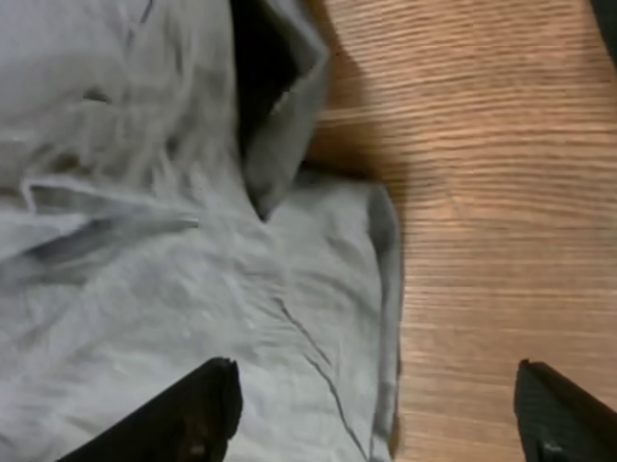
left or right to line up w/ the grey cloth located at (58, 73)?
Answer:
Left, judging by the image.
In the direction the gripper is pointing, how far off is the grey cloth located at (58, 73)?
Answer:
12.8 cm ahead.
In the gripper's camera frame: up or down to point at the grey cloth located at (58, 73)?
Answer:
Up, in the camera frame.
